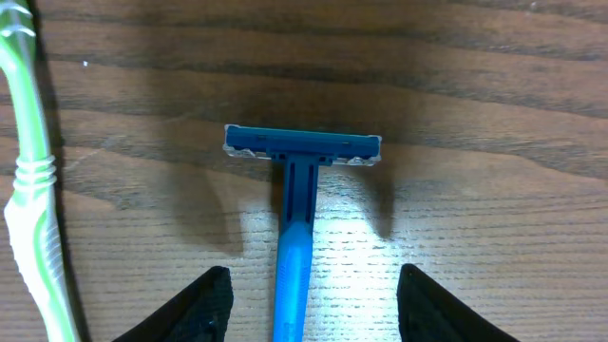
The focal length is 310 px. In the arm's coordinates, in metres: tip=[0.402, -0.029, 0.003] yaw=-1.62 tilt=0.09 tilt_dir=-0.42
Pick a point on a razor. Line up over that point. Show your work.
Razor: pixel (302, 171)
Spot straight below the gripper: (303, 280)
Error right in the image ≈ 0.000 m
Error up in the image ≈ 0.036 m
Image right, in the arm's axes = (cos(yaw), sin(yaw)) = (cos(-1.62), sin(-1.62)) = (-0.049, -0.999)
Image up, in the arm's axes = (-sin(yaw), cos(yaw)) = (0.999, -0.049)
Move = error right × image right + error up × image up = 0.000 × (-0.049, -0.999) + 0.036 × (0.999, -0.049) = (0.036, -0.002) m
Goal = tip + move = (0.402, -0.029) + (0.036, -0.002) = (0.438, -0.031) m
Distance to move = √(0.036² + (-0.002)²) = 0.036 m
Lined up to begin with (within 0.02 m)? 0.036 ≥ 0.02, so no
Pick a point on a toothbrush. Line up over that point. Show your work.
Toothbrush: pixel (28, 191)
Spot straight below the gripper: (303, 280)
Error right in the image ≈ -0.077 m
Error up in the image ≈ 0.028 m
Image right, in the arm's axes = (cos(yaw), sin(yaw)) = (cos(-1.62), sin(-1.62)) = (-0.049, -0.999)
Image up, in the arm's axes = (-sin(yaw), cos(yaw)) = (0.999, -0.049)
Move = error right × image right + error up × image up = -0.077 × (-0.049, -0.999) + 0.028 × (0.999, -0.049) = (0.032, 0.076) m
Goal = tip + move = (0.402, -0.029) + (0.032, 0.076) = (0.434, 0.047) m
Distance to move = √(0.032² + 0.076²) = 0.082 m
Lined up to begin with (within 0.02 m)? 0.082 ≥ 0.02, so no
